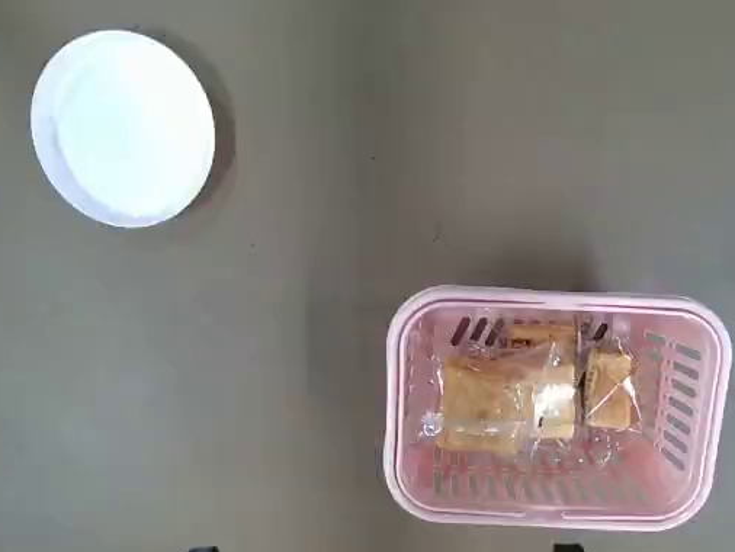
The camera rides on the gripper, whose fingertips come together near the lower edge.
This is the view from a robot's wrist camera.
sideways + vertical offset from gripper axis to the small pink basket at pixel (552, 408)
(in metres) right by 0.123, down by 0.037
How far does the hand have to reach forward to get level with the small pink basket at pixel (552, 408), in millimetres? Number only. 345
